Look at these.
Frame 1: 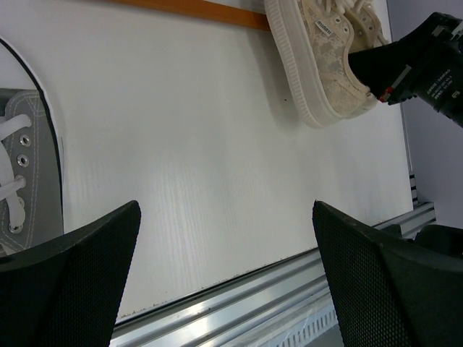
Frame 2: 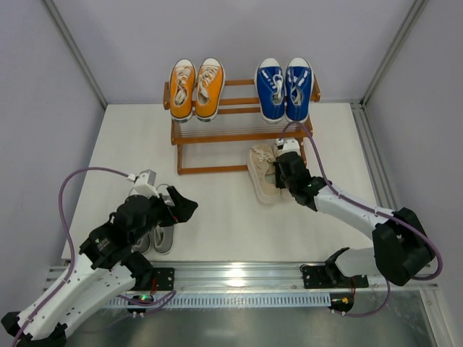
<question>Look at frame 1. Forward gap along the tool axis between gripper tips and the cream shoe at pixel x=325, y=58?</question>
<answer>Roughly 25.0 centimeters.</answer>
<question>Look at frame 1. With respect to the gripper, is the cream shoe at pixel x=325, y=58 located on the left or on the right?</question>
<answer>Confirmed: right.</answer>
